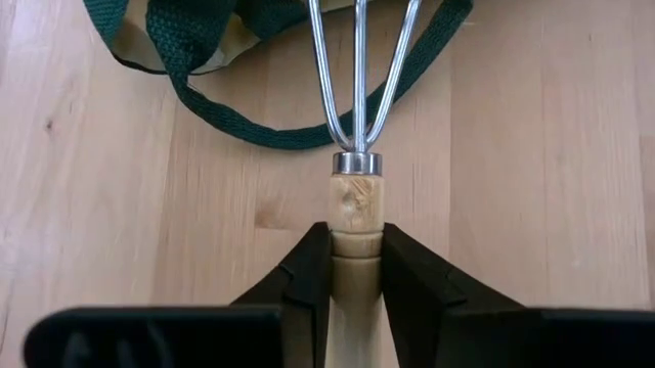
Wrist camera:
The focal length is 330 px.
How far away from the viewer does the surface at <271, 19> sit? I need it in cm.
14.4
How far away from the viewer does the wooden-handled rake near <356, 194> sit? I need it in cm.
9.8
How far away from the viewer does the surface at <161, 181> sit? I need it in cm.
16.3
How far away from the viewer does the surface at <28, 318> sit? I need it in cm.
15.5
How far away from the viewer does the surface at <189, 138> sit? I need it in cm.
16.6
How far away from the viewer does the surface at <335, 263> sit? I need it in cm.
9.6
